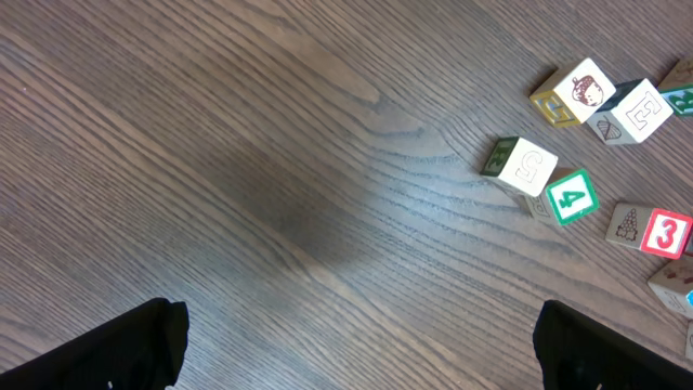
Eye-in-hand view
What displacement of the whitish wooden cube near column 571, row 95, in camera-frame left/right, up/down and forward/back, would make it coincide with the pale picture cube near column 521, row 164?
[A] left: 31 mm, up: 43 mm, forward: 3 mm [B] left: 31 mm, down: 43 mm, forward: 3 mm [C] right: 31 mm, up: 43 mm, forward: 3 mm [D] right: 31 mm, down: 43 mm, forward: 3 mm
B
Is the pale picture cube near column 521, row 164 under 90 mm wide?
[A] Yes [B] No
A
